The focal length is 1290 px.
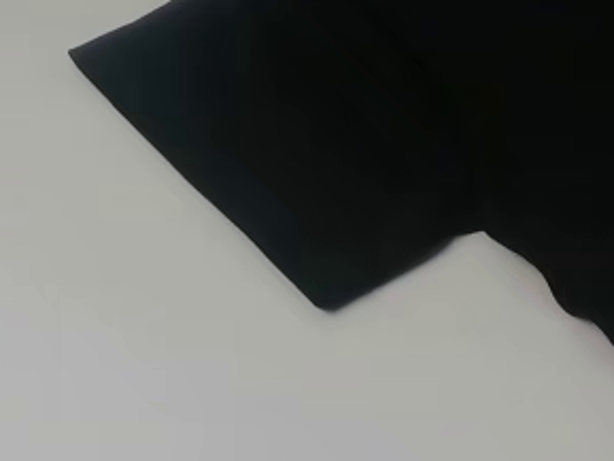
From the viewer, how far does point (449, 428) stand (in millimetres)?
434

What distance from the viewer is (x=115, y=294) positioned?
1.565ft

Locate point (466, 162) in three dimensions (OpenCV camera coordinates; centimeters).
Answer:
(6.3, -2.7, 51.0)

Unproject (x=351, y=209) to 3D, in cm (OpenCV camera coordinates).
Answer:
(1.7, -0.8, 49.8)

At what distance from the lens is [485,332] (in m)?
0.459

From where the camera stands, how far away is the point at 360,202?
0.500 meters

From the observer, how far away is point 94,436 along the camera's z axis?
0.438 meters

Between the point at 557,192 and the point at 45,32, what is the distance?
0.237m

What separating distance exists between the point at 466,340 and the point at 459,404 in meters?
0.026

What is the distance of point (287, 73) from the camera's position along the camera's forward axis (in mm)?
547

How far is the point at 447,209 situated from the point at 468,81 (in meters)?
0.066

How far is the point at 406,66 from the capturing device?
547 mm

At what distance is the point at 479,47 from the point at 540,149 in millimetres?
64

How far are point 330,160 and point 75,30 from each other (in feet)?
0.458

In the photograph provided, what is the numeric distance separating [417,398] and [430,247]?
6.7cm

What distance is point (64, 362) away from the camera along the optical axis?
45.9cm

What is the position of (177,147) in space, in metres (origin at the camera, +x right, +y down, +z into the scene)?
(-0.053, -0.034, 0.523)

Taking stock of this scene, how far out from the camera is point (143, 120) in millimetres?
534
